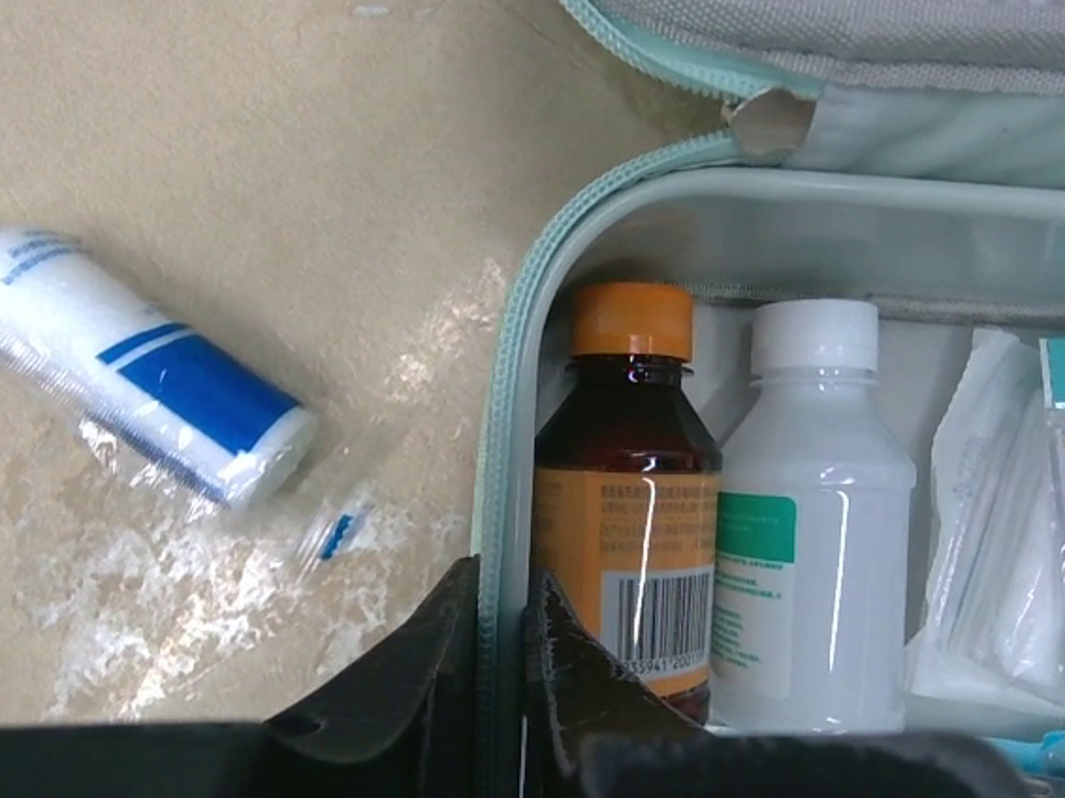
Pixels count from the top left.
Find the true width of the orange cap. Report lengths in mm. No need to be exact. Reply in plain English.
A gripper closing on the orange cap needs an opening of about 15 millimetres.
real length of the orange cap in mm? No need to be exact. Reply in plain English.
Taking its longest dimension, the orange cap measures about 25 millimetres.
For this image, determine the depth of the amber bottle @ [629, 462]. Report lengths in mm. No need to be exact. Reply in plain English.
Along the camera's viewing axis, the amber bottle @ [629, 462] is 150 millimetres out.
